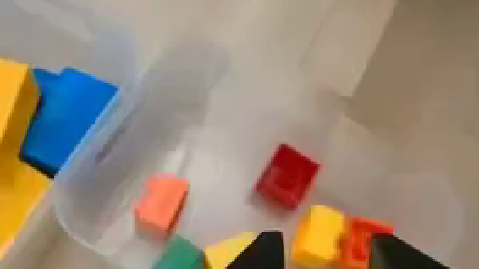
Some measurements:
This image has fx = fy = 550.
**Question:** For my lab report, what is the width of the yellow brick seen at column 315, row 244, in centimetres?
**Answer:** 2.9 cm

